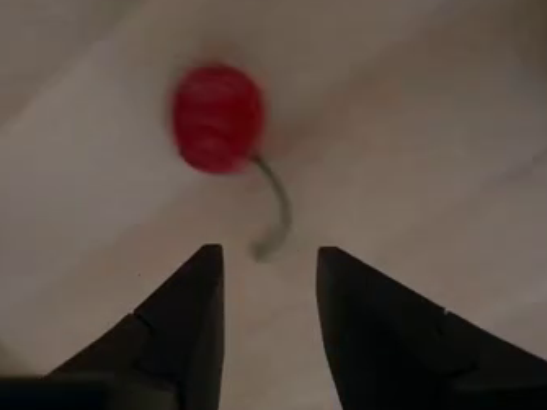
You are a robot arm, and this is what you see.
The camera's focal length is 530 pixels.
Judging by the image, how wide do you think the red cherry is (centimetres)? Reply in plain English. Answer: The red cherry has a width of 2.3 cm.
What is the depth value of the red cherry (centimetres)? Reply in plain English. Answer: Measured from the camera, the red cherry is 12.5 cm away.
